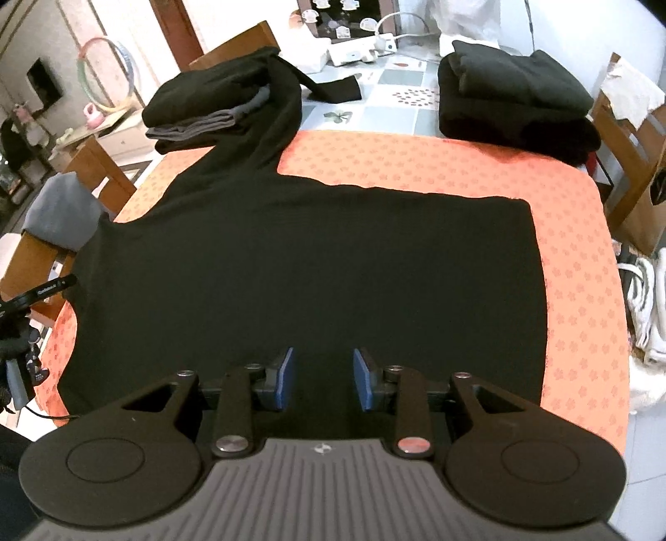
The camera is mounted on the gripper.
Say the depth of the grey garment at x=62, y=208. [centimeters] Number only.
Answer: 44.3
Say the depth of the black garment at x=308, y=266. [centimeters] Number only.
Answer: 31.9
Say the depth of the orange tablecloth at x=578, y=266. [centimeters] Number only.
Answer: 27.0
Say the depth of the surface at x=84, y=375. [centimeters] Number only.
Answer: 30.8
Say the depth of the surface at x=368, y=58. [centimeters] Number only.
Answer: 62.7
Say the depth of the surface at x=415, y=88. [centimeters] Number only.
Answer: 53.2
